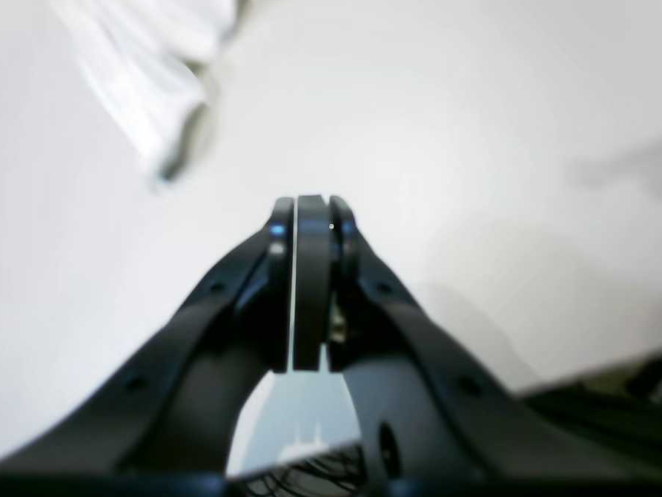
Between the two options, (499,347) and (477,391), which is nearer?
(477,391)

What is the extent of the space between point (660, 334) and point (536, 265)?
47 millimetres

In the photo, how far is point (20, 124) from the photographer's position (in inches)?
8.59

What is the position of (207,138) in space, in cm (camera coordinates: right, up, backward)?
(-6.0, 5.3, -19.3)

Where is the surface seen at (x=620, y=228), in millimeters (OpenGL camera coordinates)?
(109, 7, -156)

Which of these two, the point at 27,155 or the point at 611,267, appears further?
the point at 27,155

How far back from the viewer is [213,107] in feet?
0.646

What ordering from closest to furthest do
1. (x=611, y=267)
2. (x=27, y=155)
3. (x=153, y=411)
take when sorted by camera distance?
(x=153, y=411), (x=611, y=267), (x=27, y=155)

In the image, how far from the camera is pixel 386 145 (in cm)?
17.8

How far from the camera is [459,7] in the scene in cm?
18.6

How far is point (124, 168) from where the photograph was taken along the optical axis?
198mm

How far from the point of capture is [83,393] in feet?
0.581

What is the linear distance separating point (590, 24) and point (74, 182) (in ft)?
0.823

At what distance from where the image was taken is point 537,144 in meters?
0.167

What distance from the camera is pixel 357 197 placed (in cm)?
17.5

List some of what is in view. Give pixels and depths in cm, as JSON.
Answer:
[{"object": "t-shirt", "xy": [150, 79], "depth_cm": 20.5}]

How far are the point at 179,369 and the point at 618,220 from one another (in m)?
0.165
